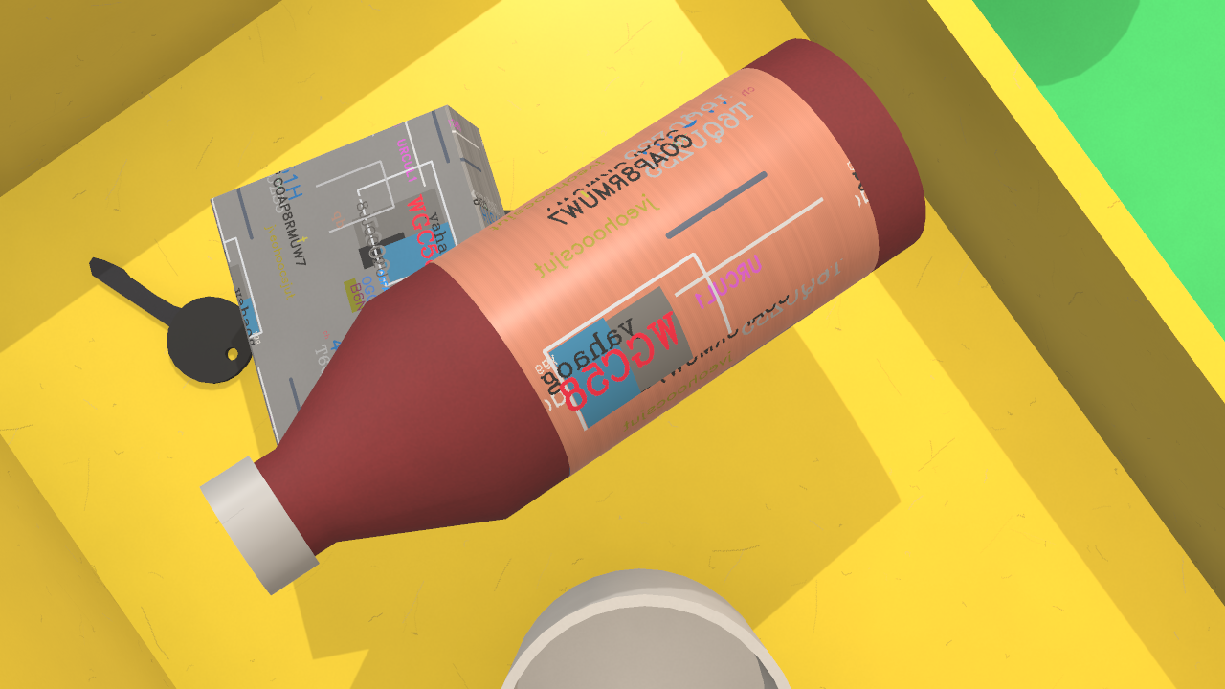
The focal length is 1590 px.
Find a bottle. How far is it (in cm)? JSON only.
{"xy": [586, 313], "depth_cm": 35.6}
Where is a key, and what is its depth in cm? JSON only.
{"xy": [189, 327], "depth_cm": 49.9}
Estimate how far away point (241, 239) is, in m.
0.436
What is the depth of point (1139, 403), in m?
0.444
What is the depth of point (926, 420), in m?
0.501
